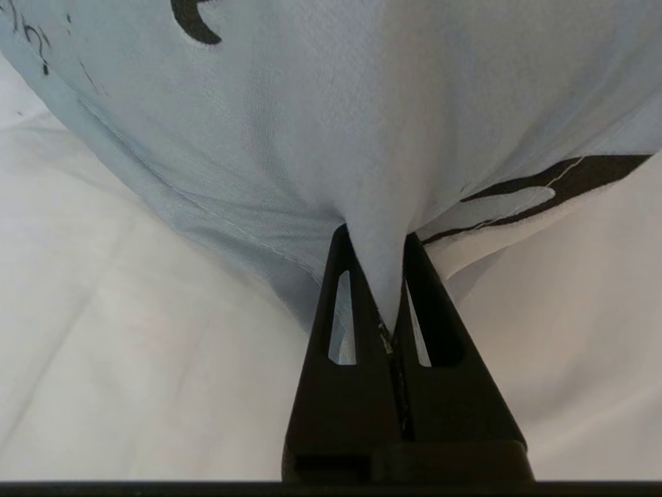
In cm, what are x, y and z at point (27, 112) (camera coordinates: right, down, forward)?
(-14.9, -6.7, 22.0)

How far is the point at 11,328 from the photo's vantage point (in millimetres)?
193

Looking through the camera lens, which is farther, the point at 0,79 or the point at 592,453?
the point at 0,79

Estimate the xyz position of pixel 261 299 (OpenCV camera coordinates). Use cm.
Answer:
(-3.0, 2.2, 18.9)

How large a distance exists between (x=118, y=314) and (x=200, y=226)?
0.055 metres

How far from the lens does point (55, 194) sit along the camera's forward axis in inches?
8.18

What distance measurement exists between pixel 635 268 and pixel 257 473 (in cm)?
17.5

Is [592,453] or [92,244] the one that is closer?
[592,453]

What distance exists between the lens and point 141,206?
0.203m

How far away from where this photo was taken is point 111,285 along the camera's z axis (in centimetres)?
19.5

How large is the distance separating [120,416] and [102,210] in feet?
0.297

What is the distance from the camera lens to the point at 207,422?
178 mm

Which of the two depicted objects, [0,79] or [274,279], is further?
[0,79]

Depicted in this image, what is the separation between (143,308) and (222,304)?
3.4 cm

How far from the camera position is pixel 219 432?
176 millimetres

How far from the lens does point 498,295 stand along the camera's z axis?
0.182 meters

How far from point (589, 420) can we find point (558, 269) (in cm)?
6.0

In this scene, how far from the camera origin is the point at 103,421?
0.592 ft

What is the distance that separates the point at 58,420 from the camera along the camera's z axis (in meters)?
0.182

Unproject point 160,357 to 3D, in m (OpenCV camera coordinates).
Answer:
(-0.071, 0.045, 0.185)

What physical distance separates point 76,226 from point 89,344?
0.055 metres
